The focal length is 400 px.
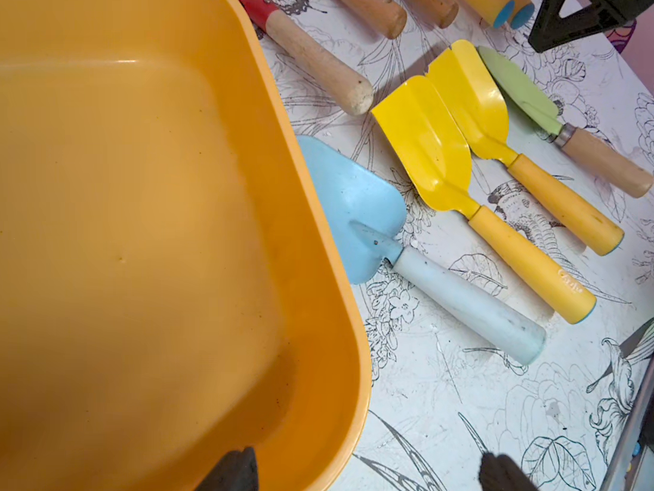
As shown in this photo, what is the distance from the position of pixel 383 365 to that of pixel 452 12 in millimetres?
263

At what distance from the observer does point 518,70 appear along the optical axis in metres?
0.332

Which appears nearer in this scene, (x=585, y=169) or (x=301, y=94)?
(x=301, y=94)

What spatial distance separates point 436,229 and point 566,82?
9.57 inches

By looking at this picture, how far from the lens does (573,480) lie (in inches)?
9.74

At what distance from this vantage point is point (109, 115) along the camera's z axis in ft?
0.744

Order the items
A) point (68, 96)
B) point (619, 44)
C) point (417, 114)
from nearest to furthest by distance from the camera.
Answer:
1. point (68, 96)
2. point (417, 114)
3. point (619, 44)

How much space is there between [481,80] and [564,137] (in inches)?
3.86

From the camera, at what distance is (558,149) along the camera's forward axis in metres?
0.350

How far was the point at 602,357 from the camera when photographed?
0.288 metres

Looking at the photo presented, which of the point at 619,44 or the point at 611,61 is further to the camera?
the point at 619,44

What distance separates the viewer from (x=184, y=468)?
0.188 metres

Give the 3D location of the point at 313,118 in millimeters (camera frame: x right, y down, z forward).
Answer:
(-8, -81, 278)

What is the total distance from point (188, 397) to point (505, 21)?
0.372 m

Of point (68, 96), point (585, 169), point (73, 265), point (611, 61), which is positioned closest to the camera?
point (73, 265)

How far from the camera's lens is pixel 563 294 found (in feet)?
0.850

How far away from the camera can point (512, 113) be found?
34.5 cm

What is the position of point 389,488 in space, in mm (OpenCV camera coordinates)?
(35, 123, 214)

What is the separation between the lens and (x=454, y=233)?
0.934ft

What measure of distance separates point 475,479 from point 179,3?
29.5 centimetres

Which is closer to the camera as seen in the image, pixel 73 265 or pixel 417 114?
pixel 73 265

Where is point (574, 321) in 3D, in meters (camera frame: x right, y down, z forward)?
(0.172, 0.049, 0.260)

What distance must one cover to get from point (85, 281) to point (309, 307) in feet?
0.337
